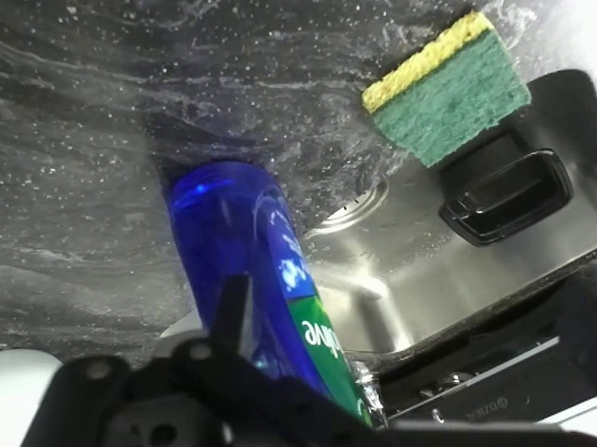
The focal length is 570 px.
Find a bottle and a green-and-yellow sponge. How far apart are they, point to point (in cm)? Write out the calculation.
Bottle: at (230, 216), depth ≈ 28.4 cm
Green-and-yellow sponge: at (446, 97), depth ≈ 30.1 cm
Offset in the image plane ≈ 12.8 cm
Depth offset = 30.1 − 28.4 = 1.7 cm
Straight-line distance = √(offset in the image plane² + depth offset²) = √(12.8² + 1.7²) = 12.9 cm
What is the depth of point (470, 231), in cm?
82.6
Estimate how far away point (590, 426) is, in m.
0.757
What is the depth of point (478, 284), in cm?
88.9
